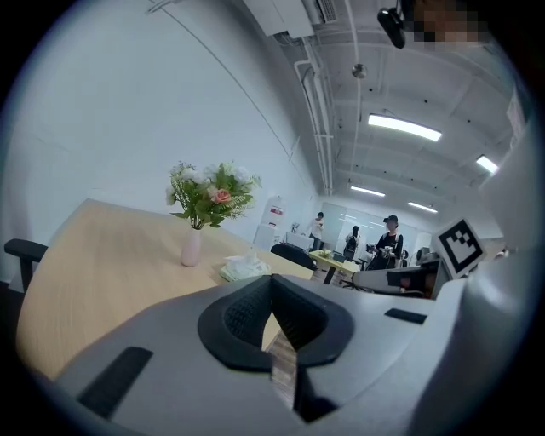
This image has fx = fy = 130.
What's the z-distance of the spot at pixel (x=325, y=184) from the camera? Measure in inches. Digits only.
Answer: 164.6
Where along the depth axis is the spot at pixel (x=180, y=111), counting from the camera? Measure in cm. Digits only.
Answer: 62.9
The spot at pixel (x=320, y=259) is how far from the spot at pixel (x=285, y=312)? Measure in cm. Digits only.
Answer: 139.5
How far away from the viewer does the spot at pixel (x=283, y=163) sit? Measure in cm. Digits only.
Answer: 208.4
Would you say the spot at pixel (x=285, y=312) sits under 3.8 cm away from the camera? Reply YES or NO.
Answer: NO
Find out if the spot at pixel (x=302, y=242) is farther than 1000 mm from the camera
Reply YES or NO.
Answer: YES
